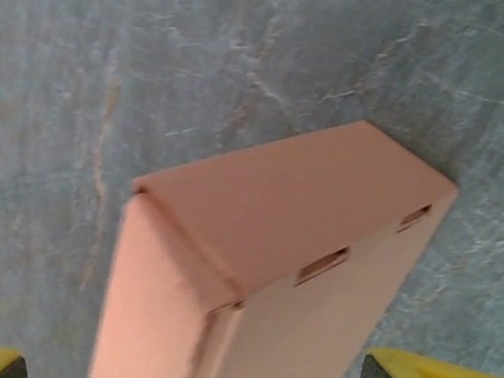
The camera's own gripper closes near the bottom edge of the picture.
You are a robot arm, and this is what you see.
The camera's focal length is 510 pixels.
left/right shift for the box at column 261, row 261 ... right: 15 mm
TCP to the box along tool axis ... 24 mm
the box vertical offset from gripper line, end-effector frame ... up: 7 mm
